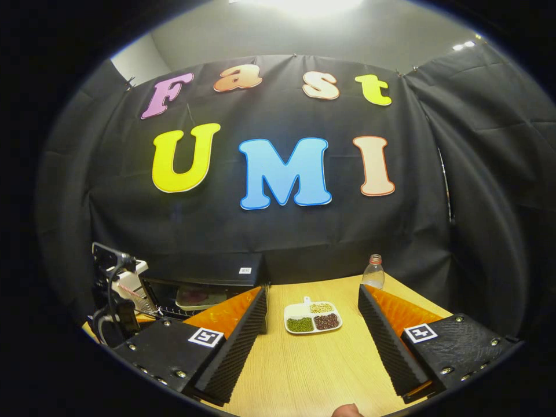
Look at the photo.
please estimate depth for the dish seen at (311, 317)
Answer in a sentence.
The camera is separated from the dish seen at (311, 317) by 0.426 m.
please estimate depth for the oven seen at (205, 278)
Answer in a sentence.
The camera is separated from the oven seen at (205, 278) by 0.389 m.
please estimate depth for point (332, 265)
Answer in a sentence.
The camera is separated from point (332, 265) by 0.681 m.
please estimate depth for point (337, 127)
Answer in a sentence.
The camera is separated from point (337, 127) by 0.675 m.
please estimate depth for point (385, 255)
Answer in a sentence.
The camera is separated from point (385, 255) by 0.679 m.
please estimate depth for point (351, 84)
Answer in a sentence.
The camera is separated from point (351, 84) by 0.684 m.
